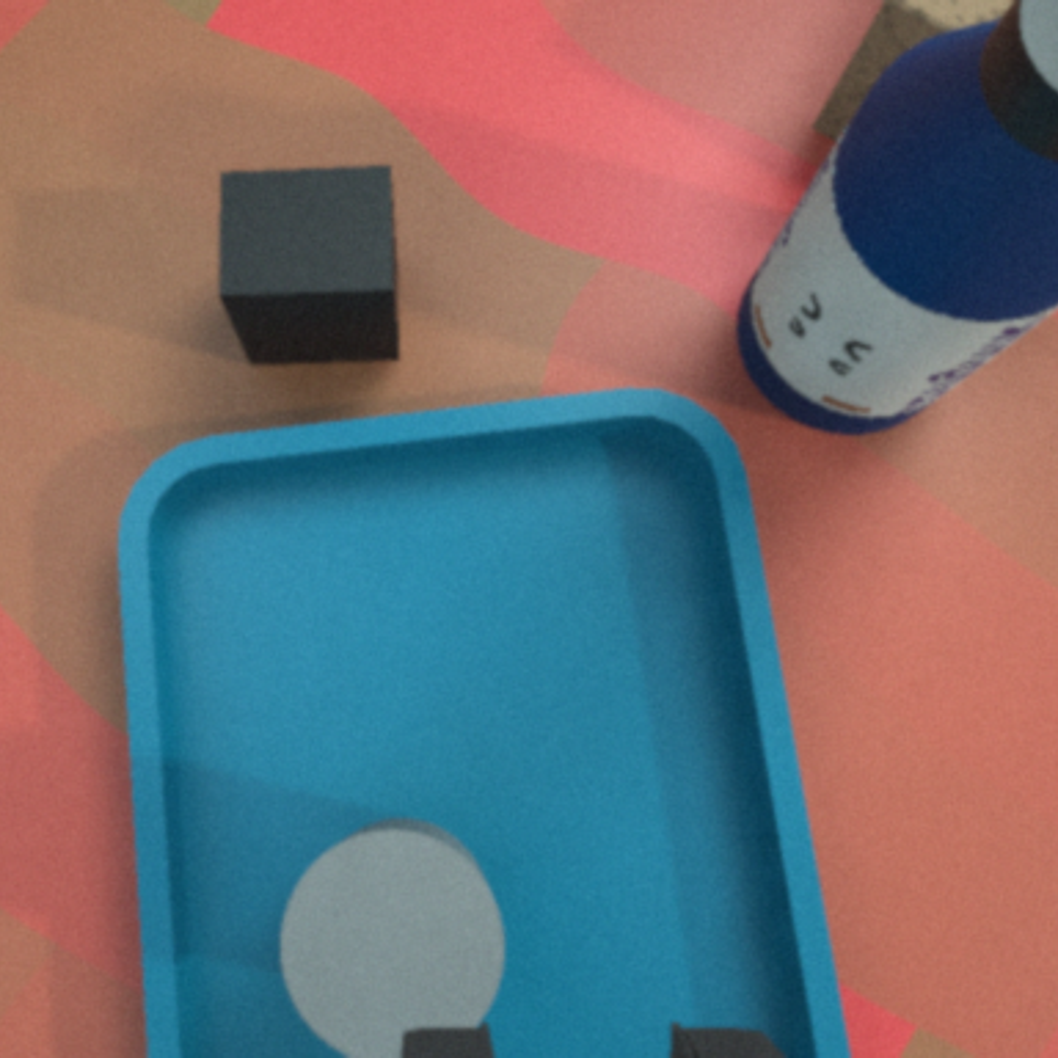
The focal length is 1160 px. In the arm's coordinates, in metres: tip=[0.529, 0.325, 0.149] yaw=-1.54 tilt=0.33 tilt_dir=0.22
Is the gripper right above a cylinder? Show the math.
Cylinder: at (392, 938)
Going straight down, the gripper lands at: (487, 875)
Gap right in the picture ≈ -0.019 m
Gap up in the picture ≈ -0.006 m
Picture right, in the arm's axes = (cos(yaw), sin(yaw)) = (cos(-1.54), sin(-1.54)) = (0.031, -1.000)
Picture up, in the arm's axes = (-sin(yaw), cos(yaw)) = (1.000, 0.031)
Move = gap right · picture right + gap up · picture up = -0.019 · (0.031, -1.000) + (-0.006) · (1.000, 0.031) = (-0.007, 0.019) m
Target = tip + move = (0.529, 0.325) + (-0.007, 0.019) = (0.522, 0.344) m
Distance to move = √((-0.007)² + 0.019²) = 0.02025 m
Lined up (within 0.02 m)? 0.02025 ≥ 0.02, so no
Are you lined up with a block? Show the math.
Block: at (309, 265)
Going straight down, the gripper lands at: (487, 875)
Gap right in the picture ≈ -0.037 m
Gap up in the picture ≈ 0.127 m
Picture right, in the arm's axes = (cos(yaw), sin(yaw)) = (cos(-1.54), sin(-1.54)) = (0.031, -1.000)
Picture up, in the arm's axes = (-sin(yaw), cos(yaw)) = (1.000, 0.031)
Move = gap right · picture right + gap up · picture up = -0.037 · (0.031, -1.000) + 0.127 · (1.000, 0.031) = (0.126, 0.041) m
Target = tip + move = (0.529, 0.325) + (0.126, 0.041) = (0.655, 0.366) m
Distance to move = √(0.126² + 0.041²) = 0.133 m
Lined up (within 0.02 m)? 0.133 ≥ 0.02, so no
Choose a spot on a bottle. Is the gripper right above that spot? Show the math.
Bottle: at (929, 227)
Going straight down, the gripper lands at: (487, 875)
Gap right in the picture ≈ 0.072 m
Gap up in the picture ≈ 0.112 m
Picture right, in the arm's axes = (cos(yaw), sin(yaw)) = (cos(-1.54), sin(-1.54)) = (0.031, -1.000)
Picture up, in the arm's axes = (-sin(yaw), cos(yaw)) = (1.000, 0.031)
Move = gap right · picture right + gap up · picture up = 0.072 · (0.031, -1.000) + 0.112 · (1.000, 0.031) = (0.114, -0.069) m
Target = tip + move = (0.529, 0.325) + (0.114, -0.069) = (0.643, 0.256) m
Distance to move = √(0.114² + (-0.069)²) = 0.133 m
Lined up (within 0.02 m)? 0.133 ≥ 0.02, so no
